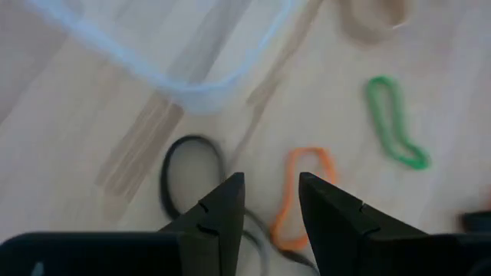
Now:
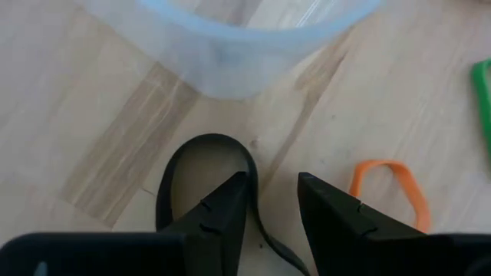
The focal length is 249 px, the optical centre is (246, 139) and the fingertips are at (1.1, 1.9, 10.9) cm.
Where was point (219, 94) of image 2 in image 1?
[198, 111]
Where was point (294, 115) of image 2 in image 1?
[248, 122]
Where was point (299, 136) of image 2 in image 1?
[252, 136]
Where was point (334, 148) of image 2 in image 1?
[276, 142]
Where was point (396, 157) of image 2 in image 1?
[318, 145]
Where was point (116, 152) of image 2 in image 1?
[131, 151]
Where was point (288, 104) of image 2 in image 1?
[243, 115]
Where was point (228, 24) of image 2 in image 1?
[202, 67]
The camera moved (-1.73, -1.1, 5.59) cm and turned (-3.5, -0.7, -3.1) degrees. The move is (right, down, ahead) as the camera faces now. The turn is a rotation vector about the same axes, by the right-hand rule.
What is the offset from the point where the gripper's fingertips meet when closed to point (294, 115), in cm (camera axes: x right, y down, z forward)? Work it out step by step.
Match in image 1: (248, 122)
Lens distortion: small
With the camera's turn undone = (248, 122) rotated by (3.5, 0.7, 3.1) degrees = (252, 107)
Shift in x = 252 - 294 = -42 px
Pixels from centre = 252 - 246 = 6 px
Depth = (focal length × move right - pixels from centre × move ahead) / shift = (249 × (-1.73) - 6 × 5.59) / (-42) = (-430.77 - 33.54) / (-42) = -464.31 / (-42) = 11.1 cm
Right of the camera = (x - centre x) × depth / focal length = (294 - 246) × 11.1 / 249 = 2.1 cm
Down from the camera = (y - centre y) × depth / focal length = (115 - 139) × 11.1 / 249 = -1.1 cm
From the fingertips = (right, down, depth) - fingertips = (2.1, -1.1, 11.1) - (1.1, 1.9, 10.9) = (1.0, -3.0, 0.2) cm
Would closing now pinch that exact spot? no
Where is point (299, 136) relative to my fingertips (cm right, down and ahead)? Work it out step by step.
Match in image 1: (252, 136)
Lens distortion: small
With the camera's turn undone = (252, 136) rotated by (3.5, 0.7, 3.1) degrees = (256, 121)
Shift in x = 256 - 299 = -43 px
Pixels from centre = 256 - 246 = 10 px
Depth = (focal length × move right - pixels from centre × move ahead) / shift = (249 × (-1.73) - 10 × 5.59) / (-43) = (-430.77 - 55.9) / (-43) = -486.67 / (-43) = 11.3 cm
Right of the camera = (x - centre x) × depth / focal length = (299 - 246) × 11.3 / 249 = 2.4 cm
Down from the camera = (y - centre y) × depth / focal length = (136 - 139) × 11.3 / 249 = -0.1 cm
From the fingertips = (right, down, depth) - fingertips = (2.4, -0.1, 11.3) - (1.1, 1.9, 10.9) = (1.3, -2.0, 0.4) cm
Would closing now pinch that exact spot? maybe
